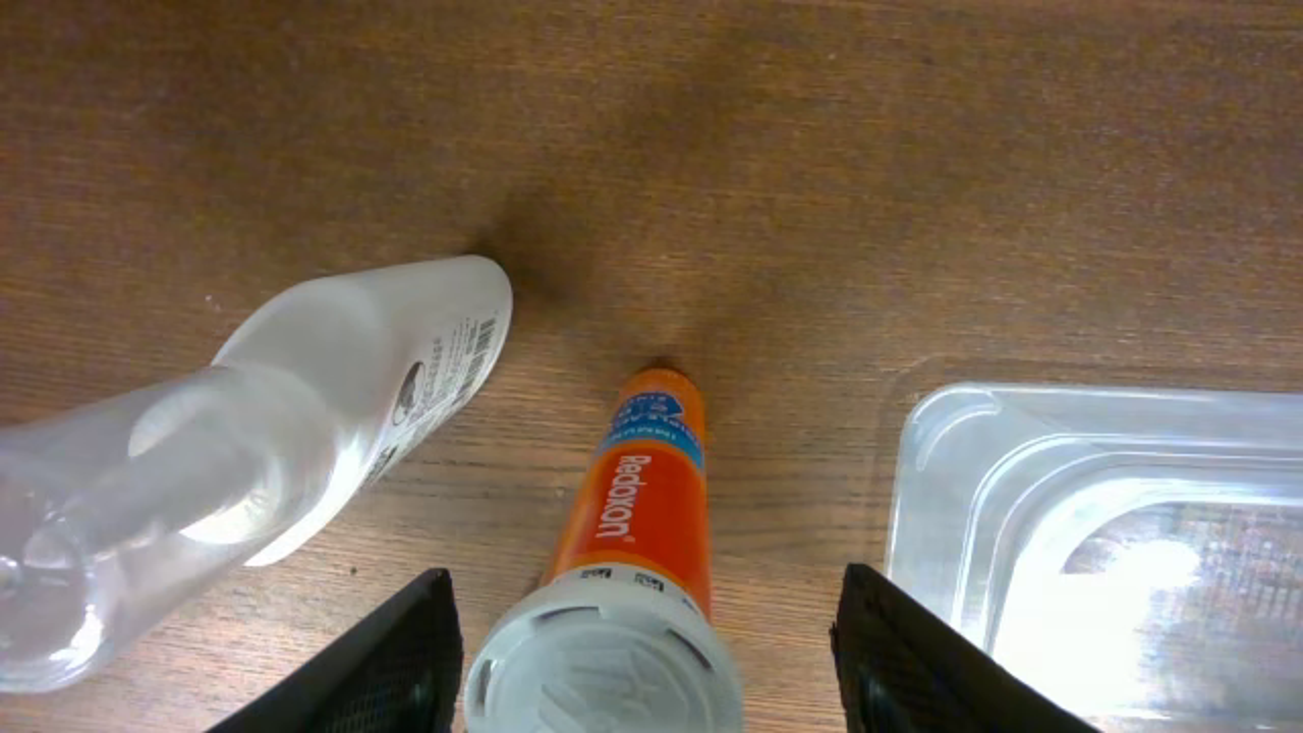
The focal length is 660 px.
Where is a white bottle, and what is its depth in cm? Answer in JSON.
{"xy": [178, 481], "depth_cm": 8.5}
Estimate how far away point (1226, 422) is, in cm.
19.9
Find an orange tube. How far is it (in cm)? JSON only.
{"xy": [636, 538], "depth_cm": 9.4}
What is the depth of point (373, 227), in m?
0.20
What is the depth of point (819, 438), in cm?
21.0
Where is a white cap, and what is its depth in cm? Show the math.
Pixel: (603, 660)
Opposite edges: (479, 656), (727, 656)
Apparent span = 727 - 479 = 248 px
Physical span ~ 3.0 cm
Distance = focal length * physical span / apparent span = 660 * 3.0 / 248 = 8.0 cm
